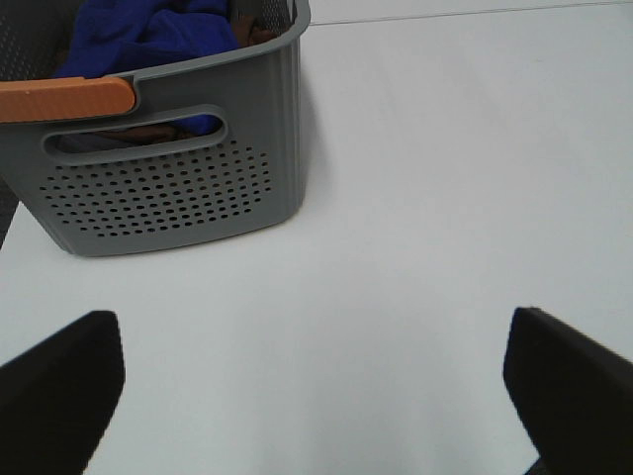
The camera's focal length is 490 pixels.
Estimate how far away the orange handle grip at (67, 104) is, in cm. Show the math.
True span: about 2.4 cm
Edges: (66, 79), (68, 119)
Span in pixels = sqrt((68 - 66)^2 + (119 - 79)^2) = 40 px
Depth = focal length * true span / span in pixels = 490 * 2.4 / 40 = 29.4 cm
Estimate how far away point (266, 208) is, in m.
0.433
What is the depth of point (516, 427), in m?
0.342
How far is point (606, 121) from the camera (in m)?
0.544
